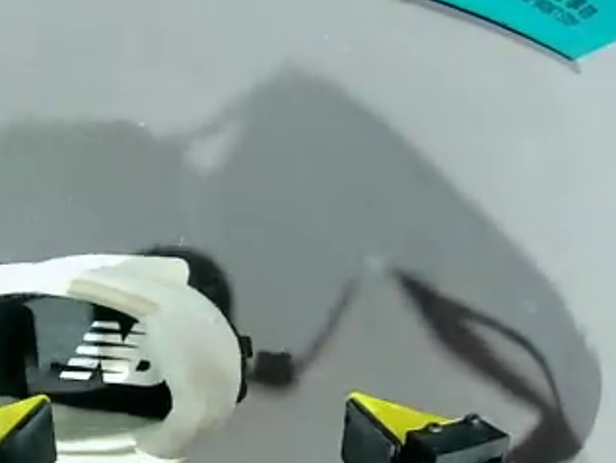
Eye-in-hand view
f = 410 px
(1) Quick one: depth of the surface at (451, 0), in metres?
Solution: 0.303 m
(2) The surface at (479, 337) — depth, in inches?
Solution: 11.5 in
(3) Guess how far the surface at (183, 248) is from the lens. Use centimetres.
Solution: 21.8 cm
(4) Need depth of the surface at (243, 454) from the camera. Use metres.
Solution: 0.222 m
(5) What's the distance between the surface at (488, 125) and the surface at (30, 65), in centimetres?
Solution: 33.4 cm
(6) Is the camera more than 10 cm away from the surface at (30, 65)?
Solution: yes
